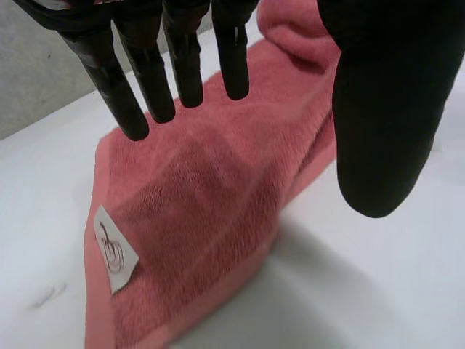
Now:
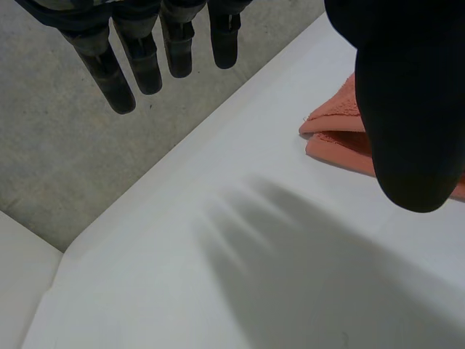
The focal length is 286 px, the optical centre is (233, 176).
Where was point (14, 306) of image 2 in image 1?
out of view
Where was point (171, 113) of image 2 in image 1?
[72, 70]
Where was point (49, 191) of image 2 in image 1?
out of view
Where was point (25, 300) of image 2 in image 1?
out of view
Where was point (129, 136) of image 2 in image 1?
[19, 81]
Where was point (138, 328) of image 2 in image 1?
out of view
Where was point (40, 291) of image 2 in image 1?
out of view
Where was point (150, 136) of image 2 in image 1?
[45, 87]
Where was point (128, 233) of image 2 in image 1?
out of view
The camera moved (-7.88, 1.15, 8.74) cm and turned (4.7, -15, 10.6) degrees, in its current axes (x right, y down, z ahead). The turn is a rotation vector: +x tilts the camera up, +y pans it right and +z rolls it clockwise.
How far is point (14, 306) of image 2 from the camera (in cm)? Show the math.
Same point in image 1: out of view, so can't triangulate
Depth ≈ 39.7 cm
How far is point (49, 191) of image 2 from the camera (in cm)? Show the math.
Same point in image 1: out of view, so can't triangulate
Depth ≈ 58.7 cm
